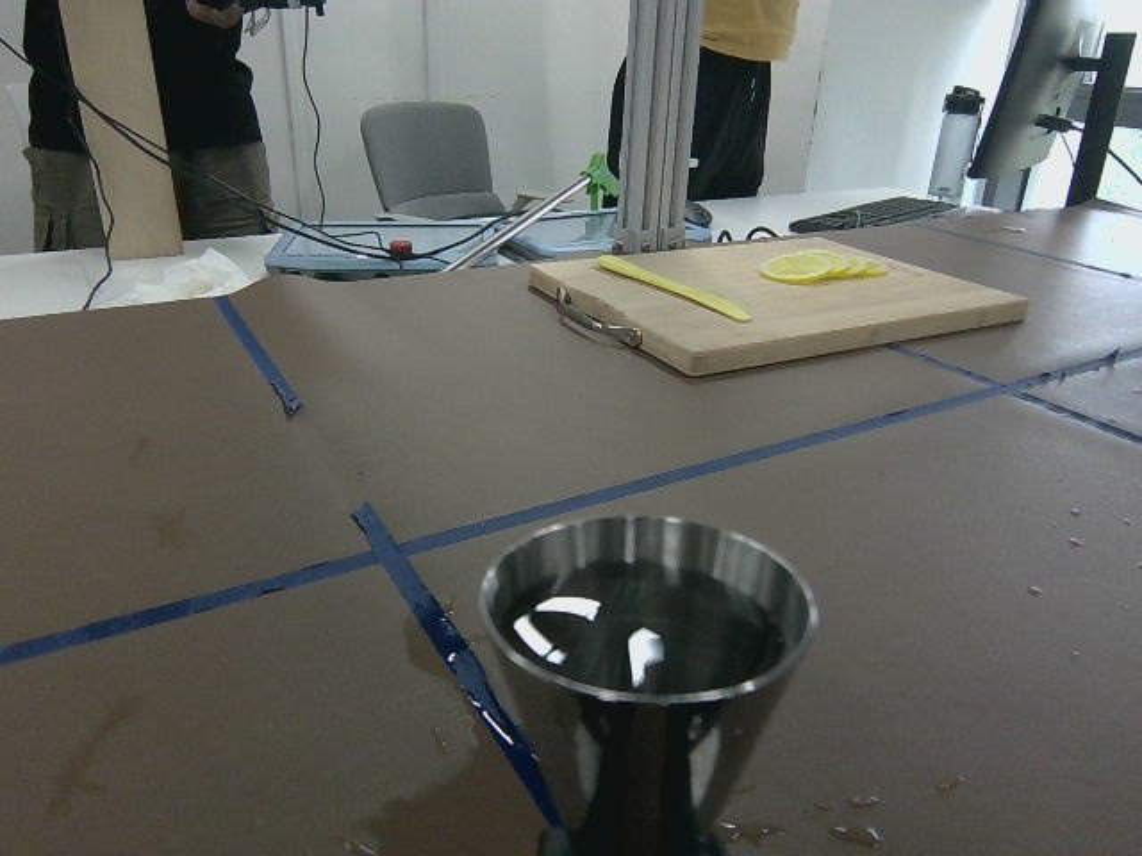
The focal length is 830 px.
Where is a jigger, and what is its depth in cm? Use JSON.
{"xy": [652, 637], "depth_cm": 18.3}
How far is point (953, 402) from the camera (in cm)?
50.4
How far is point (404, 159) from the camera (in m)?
2.205
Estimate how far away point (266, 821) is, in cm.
22.2
